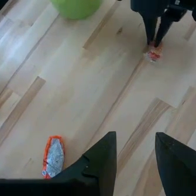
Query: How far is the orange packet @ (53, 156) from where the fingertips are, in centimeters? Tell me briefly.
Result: Close to 24.3 centimeters.
